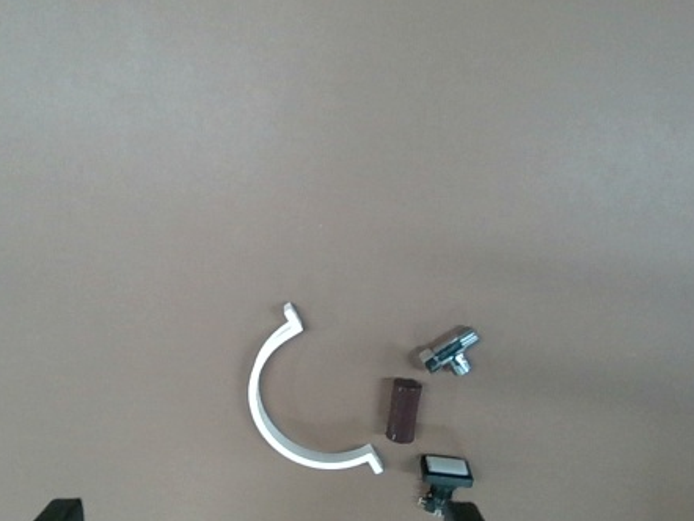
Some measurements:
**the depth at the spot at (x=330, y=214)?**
Looks like 60.0 cm.

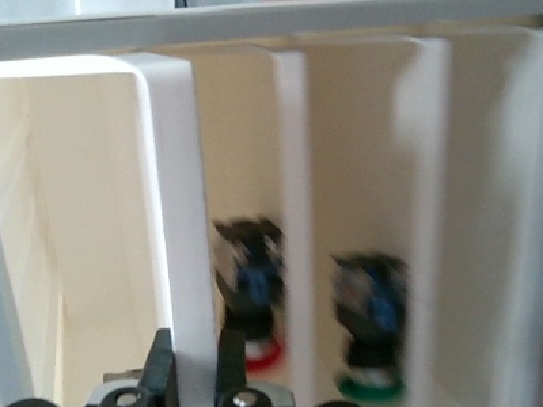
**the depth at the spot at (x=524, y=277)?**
Looks like 29.7 cm.

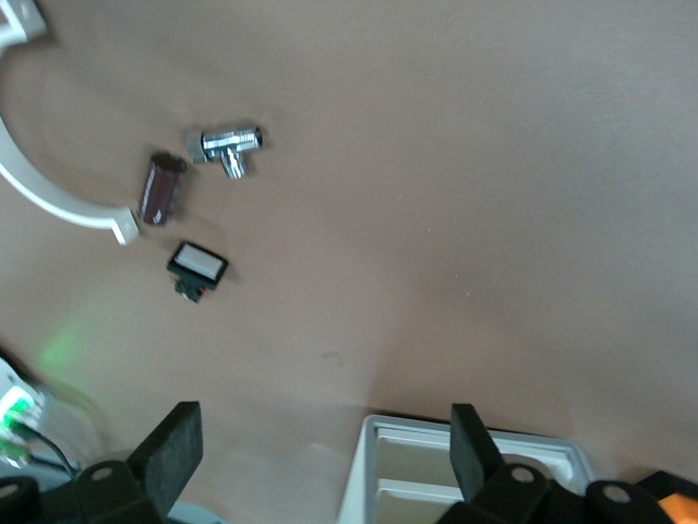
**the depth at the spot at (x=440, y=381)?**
Looks like 50.2 cm.

